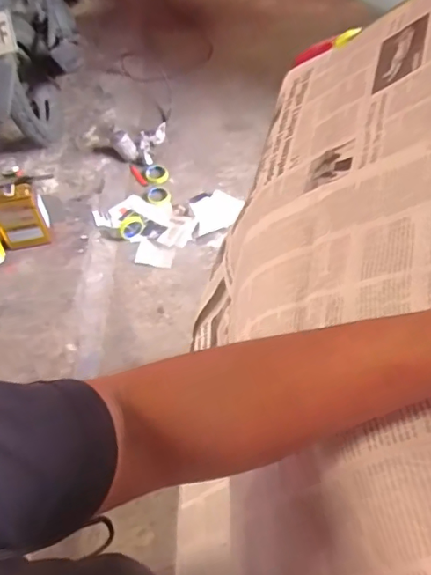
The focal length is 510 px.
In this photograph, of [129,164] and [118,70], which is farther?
[118,70]

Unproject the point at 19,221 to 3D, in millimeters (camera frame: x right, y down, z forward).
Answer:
(-658, -220, 1718)

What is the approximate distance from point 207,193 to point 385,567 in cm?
178.4

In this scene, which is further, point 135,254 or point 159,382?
point 135,254

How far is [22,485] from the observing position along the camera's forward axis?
24.4cm

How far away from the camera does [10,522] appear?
0.240 meters

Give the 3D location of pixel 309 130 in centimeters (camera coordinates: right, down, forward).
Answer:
(11.0, -18.4, 61.4)

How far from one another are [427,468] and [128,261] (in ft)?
5.244

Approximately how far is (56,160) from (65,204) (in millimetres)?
279

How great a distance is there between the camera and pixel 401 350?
26.3cm

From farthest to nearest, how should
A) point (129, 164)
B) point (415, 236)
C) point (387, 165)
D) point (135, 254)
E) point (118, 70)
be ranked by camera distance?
point (118, 70)
point (129, 164)
point (135, 254)
point (387, 165)
point (415, 236)

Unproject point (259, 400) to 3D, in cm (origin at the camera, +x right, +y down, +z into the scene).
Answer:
(2.5, 6.5, 28.9)

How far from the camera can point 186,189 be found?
6.670 ft

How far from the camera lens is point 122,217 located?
190.3cm

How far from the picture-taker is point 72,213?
1.863m

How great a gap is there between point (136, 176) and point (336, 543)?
1867mm

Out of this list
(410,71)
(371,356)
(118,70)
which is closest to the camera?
(371,356)

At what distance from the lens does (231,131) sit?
221.0 centimetres

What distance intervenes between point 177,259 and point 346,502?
61.30 inches

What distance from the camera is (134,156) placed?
6.721ft

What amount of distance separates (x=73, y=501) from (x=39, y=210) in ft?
5.117

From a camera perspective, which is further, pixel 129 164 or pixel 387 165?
pixel 129 164

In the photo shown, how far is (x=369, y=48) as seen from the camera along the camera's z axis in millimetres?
626
